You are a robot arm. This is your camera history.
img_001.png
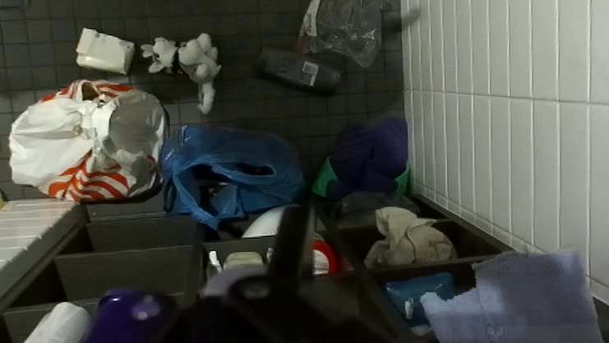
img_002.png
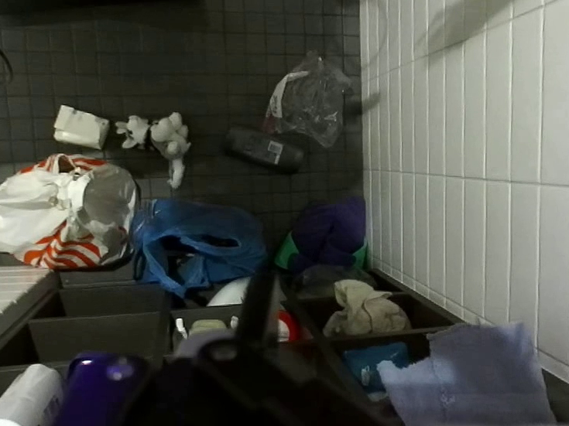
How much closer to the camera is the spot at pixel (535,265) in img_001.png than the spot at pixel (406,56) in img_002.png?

58 cm

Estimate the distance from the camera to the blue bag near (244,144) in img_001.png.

137 cm

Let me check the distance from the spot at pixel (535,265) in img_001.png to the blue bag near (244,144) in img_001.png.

82 cm

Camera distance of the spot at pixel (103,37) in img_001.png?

142 cm

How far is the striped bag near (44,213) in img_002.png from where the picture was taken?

129 cm

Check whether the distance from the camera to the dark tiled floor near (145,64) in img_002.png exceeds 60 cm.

yes

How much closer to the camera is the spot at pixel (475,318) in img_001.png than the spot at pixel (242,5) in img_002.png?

84 cm

